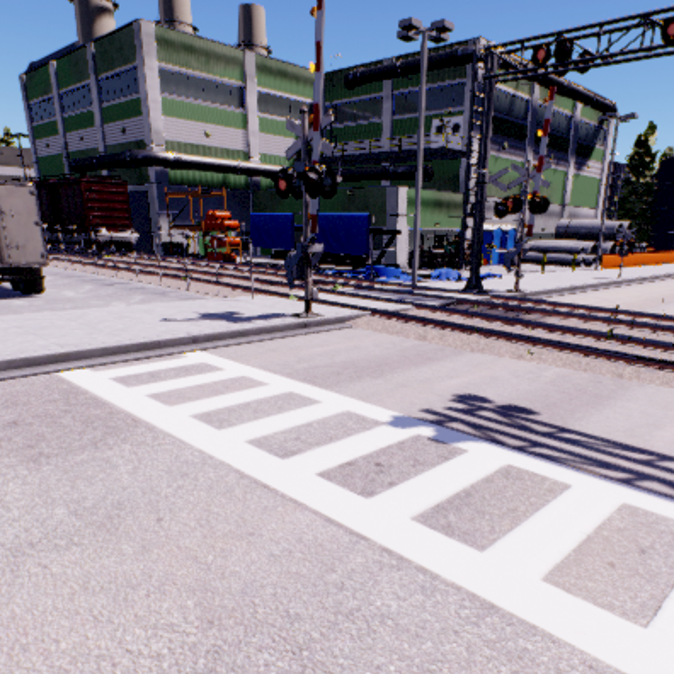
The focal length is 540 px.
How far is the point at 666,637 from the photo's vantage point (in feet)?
11.0

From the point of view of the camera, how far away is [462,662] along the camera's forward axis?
3230 mm

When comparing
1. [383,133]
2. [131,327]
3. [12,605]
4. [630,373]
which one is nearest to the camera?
[12,605]

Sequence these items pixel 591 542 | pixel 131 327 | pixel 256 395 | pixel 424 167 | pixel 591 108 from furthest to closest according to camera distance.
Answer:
pixel 591 108
pixel 424 167
pixel 131 327
pixel 256 395
pixel 591 542

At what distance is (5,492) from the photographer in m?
5.79

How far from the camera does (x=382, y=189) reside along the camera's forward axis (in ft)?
123

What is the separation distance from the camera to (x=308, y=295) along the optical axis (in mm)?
15408

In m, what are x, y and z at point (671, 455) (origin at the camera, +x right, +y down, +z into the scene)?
(4.33, 1.53, 6.49)

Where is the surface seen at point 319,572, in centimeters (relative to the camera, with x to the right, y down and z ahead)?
(-14, 193, 425)

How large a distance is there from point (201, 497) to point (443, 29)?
2219cm

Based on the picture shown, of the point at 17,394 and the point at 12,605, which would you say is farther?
the point at 17,394

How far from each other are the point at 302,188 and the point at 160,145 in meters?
31.1

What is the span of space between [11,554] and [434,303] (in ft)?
50.8

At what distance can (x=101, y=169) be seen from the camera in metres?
46.2

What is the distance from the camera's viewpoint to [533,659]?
3225 millimetres

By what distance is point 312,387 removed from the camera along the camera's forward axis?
9.60 metres

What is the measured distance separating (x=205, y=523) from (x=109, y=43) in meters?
47.9

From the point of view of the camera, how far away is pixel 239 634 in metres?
3.59

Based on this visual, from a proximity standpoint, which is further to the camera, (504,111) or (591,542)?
(504,111)

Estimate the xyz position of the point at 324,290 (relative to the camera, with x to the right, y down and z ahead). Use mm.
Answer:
(-371, -1623, 21180)

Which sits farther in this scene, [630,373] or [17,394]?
[630,373]

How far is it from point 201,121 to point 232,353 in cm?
3679

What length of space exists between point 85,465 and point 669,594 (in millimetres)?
6088
